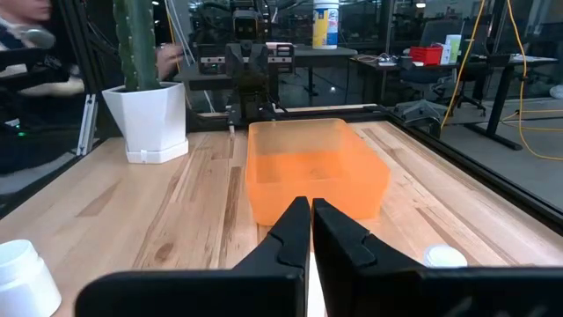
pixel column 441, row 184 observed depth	458 millimetres.
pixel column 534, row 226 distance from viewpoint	355 millimetres.
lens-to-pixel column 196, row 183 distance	486 millimetres.
